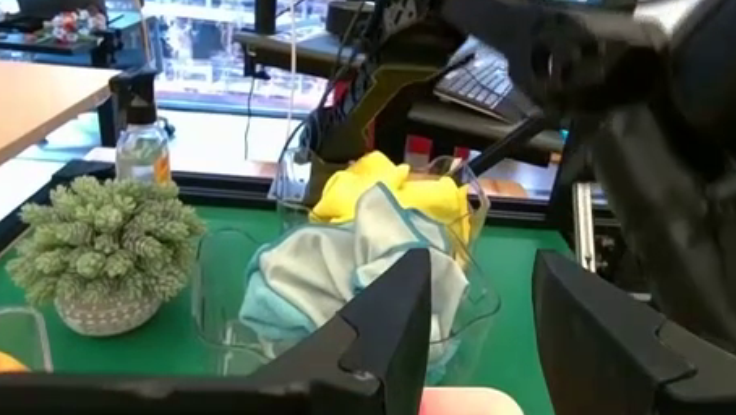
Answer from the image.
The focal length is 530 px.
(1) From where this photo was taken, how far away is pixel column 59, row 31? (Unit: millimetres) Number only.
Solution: 1841
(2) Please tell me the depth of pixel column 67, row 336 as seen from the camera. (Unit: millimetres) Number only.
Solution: 532
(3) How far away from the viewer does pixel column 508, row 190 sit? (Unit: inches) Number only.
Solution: 36.3
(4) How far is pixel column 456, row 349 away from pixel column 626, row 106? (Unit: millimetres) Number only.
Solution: 302
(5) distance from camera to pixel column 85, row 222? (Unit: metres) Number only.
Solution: 0.483
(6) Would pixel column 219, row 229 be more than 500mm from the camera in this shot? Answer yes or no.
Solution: Yes.
